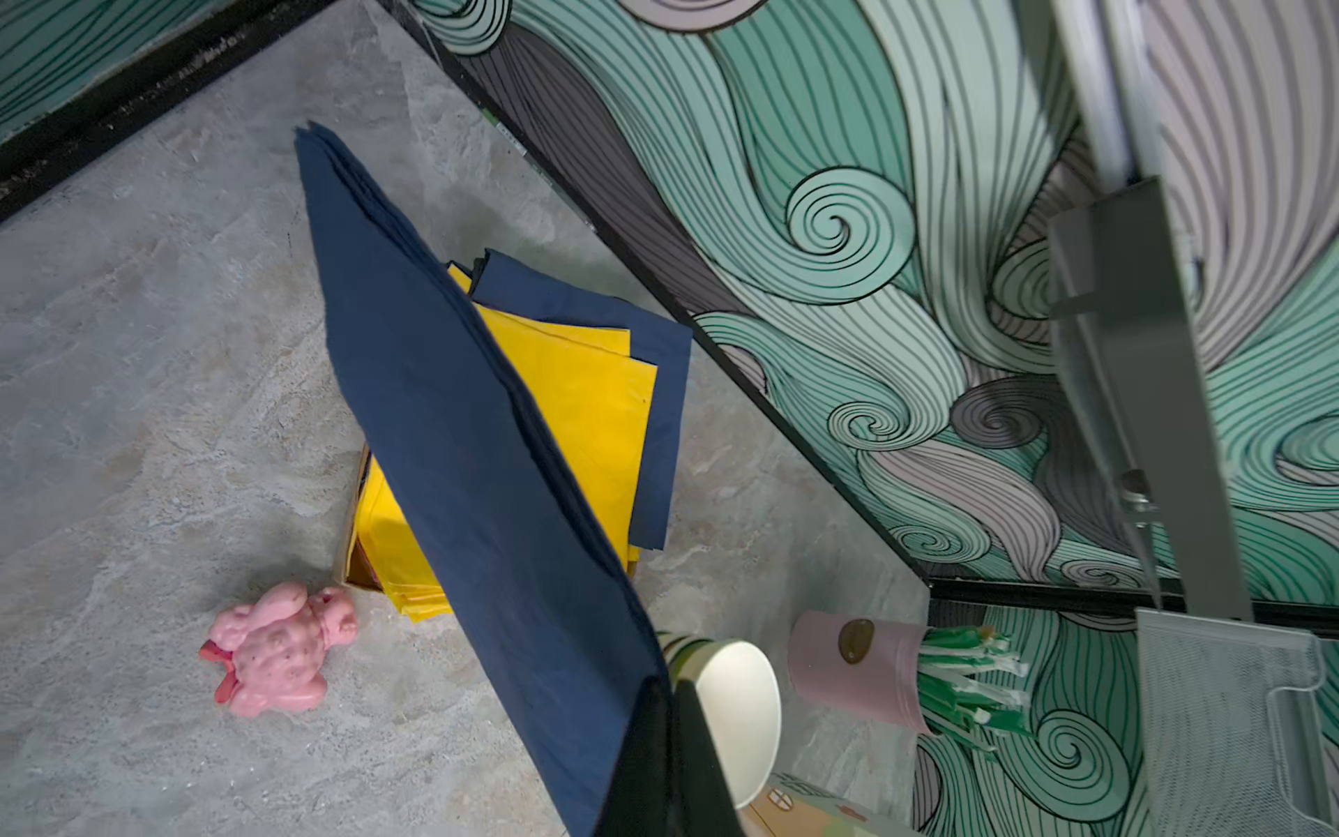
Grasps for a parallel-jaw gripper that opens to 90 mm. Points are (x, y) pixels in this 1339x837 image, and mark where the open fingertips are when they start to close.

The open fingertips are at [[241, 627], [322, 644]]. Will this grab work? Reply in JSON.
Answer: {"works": false, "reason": "too_narrow"}

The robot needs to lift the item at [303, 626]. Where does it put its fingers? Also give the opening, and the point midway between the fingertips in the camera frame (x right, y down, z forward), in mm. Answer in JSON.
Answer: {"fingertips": [[181, 679], [371, 613]], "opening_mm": 90, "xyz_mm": [-225, 119, 282]}

